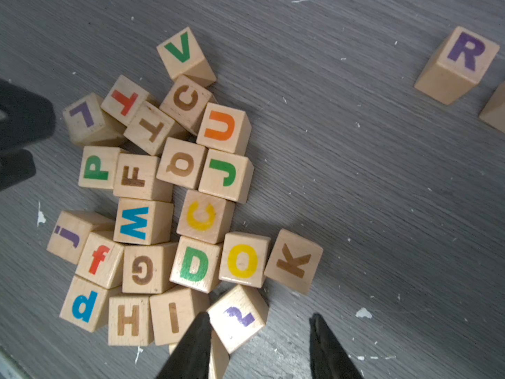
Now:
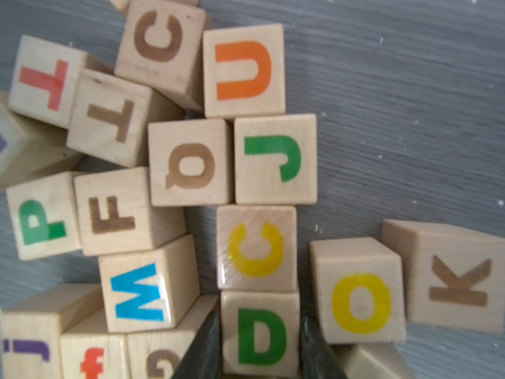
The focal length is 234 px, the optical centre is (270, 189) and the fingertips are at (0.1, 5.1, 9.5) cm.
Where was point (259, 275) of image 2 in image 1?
[199, 230]
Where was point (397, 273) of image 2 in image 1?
[264, 249]
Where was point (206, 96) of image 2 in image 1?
[199, 133]
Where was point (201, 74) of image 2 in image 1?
[201, 122]
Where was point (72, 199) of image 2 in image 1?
[116, 162]
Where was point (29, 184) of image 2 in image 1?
[96, 147]
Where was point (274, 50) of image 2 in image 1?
[237, 122]
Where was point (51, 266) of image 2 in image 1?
[85, 199]
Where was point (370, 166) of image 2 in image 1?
[283, 196]
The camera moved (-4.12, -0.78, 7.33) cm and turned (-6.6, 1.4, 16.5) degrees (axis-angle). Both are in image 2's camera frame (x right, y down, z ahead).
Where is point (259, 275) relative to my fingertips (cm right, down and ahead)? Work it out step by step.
Same point in image 1: (199, 230)
Lens distortion: small
With the camera's turn undone = (199, 230) rotated by (6.6, -1.4, -16.5) degrees = (205, 222)
Shift in x = 205 - 259 = -54 px
Pixels from centre = 205 - 270 = -65 px
Depth = (focal length * move right - pixels from centre * move ahead) / shift = (234 * (-4.12) - (-65) * 7.33) / (-54) = (-964.08 - (-476.45)) / (-54) = -487.63 / (-54) = 9.0 cm
Right of the camera ≈ -0.4 cm
Down from the camera ≈ 3.1 cm
From the fingertips = (right, down, depth) - fingertips = (-0.4, 3.1, 9.0) - (0.1, 5.1, 9.5) = (-0.5, -2.0, -0.5) cm
Would the fingertips close on that exact spot? no
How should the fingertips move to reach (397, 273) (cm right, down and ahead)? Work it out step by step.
Same point in image 1: (264, 249)
Lens distortion: small
With the camera's turn undone = (264, 249) rotated by (6.6, -1.4, -16.5) degrees = (272, 221)
Shift in x = 272 - 397 = -125 px
Pixels from centre = 272 - 270 = 2 px
Depth = (focal length * move right - pixels from centre * move ahead) / shift = (234 * (-4.12) - 2 * 7.33) / (-125) = (-964.08 - 14.66) / (-125) = -978.74 / (-125) = 7.8 cm
Right of the camera ≈ 4.3 cm
Down from the camera ≈ 2.6 cm
From the fingertips = (right, down, depth) - fingertips = (4.3, 2.6, 7.8) - (0.1, 5.1, 9.5) = (4.2, -2.5, -1.7) cm
Would the fingertips close on that exact spot? no
